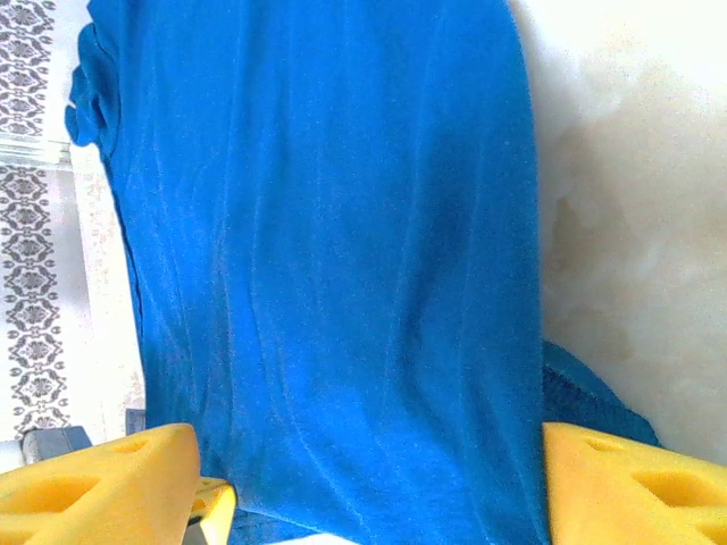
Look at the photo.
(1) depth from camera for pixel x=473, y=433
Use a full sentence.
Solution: The distance from the camera to pixel x=473, y=433 is 12.9 centimeters.
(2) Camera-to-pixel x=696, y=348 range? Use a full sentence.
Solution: Pixel x=696, y=348 lies at roughly 9.9 centimeters from the camera.
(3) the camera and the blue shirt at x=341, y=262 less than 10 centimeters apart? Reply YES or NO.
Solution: NO.
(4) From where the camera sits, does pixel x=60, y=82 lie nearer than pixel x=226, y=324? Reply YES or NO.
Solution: NO.
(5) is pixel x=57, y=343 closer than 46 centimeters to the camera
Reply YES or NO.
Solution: NO.
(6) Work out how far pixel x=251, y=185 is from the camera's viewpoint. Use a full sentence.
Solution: In camera coordinates, pixel x=251, y=185 has a depth of 23.7 centimeters.
